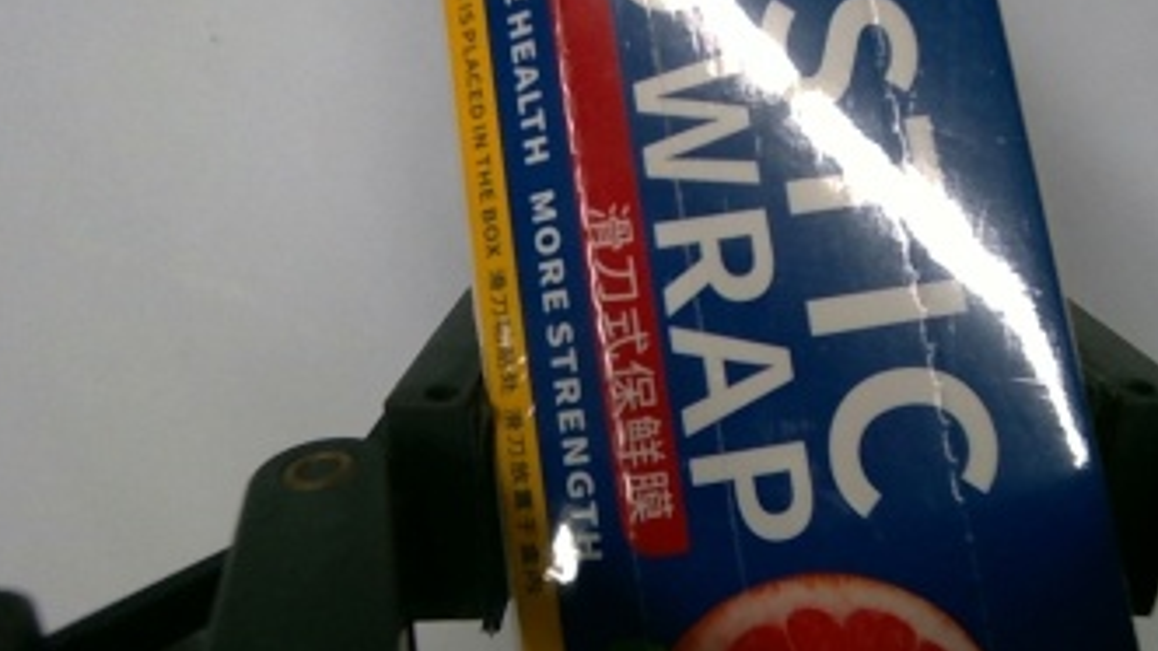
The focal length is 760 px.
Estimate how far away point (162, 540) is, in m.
0.12
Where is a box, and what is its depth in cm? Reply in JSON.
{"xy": [802, 481], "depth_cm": 6.8}
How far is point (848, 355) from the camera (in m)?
0.07
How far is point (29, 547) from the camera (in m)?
0.12
